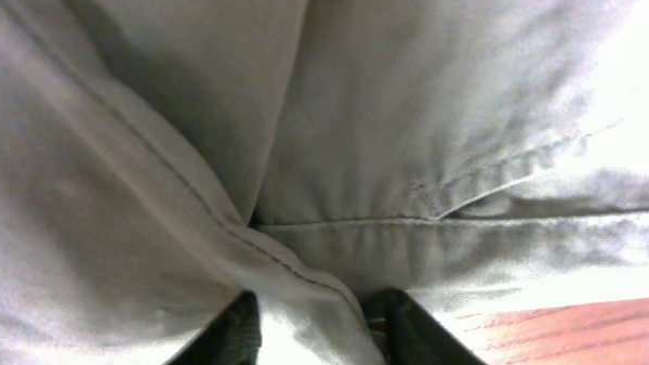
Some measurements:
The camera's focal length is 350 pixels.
| khaki trousers (x, y) | (431, 119) |
| pixel (73, 158) depth from viewpoint | 3.6 inches |
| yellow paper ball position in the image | No yellow paper ball in view |
| pixel (353, 122) depth (from camera) | 3.6 inches |
